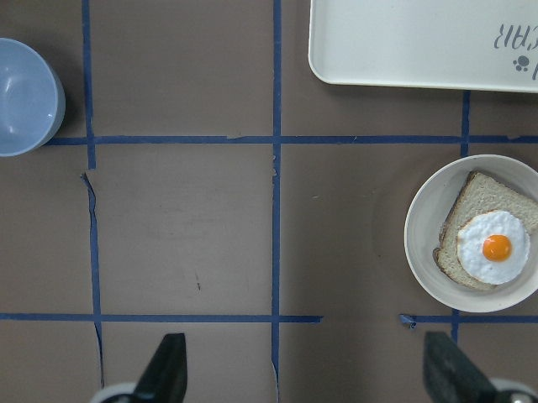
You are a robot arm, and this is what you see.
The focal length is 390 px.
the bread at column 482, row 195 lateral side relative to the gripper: right
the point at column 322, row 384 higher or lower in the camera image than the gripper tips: lower
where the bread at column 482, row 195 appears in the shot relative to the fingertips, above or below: above
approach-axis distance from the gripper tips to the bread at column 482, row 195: 328 mm
